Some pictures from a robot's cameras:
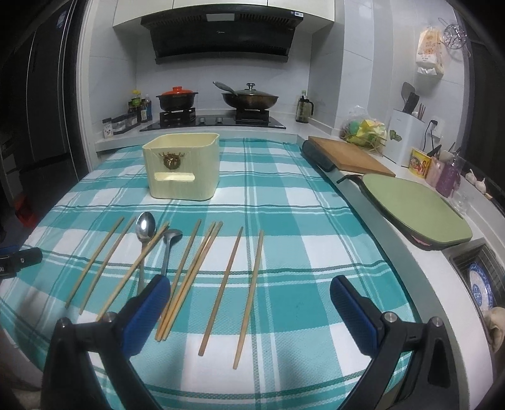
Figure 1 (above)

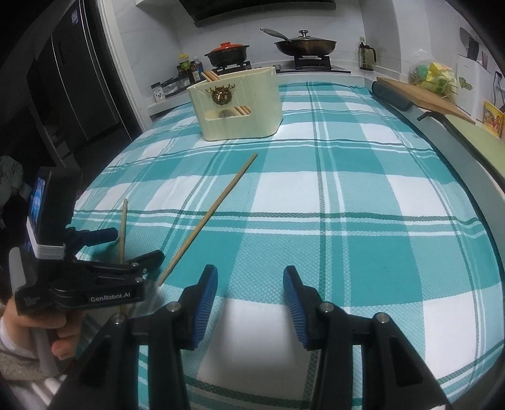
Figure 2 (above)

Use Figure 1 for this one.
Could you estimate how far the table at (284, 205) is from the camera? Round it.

about 42 cm

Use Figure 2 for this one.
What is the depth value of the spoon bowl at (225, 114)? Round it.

about 32 cm

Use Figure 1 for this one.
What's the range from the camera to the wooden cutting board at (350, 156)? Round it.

about 54 cm

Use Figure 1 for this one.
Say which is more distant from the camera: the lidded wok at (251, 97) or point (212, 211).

the lidded wok at (251, 97)

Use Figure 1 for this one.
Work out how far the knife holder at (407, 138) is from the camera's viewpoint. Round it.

about 57 cm

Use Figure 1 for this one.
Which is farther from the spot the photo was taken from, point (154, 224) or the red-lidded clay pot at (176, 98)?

the red-lidded clay pot at (176, 98)

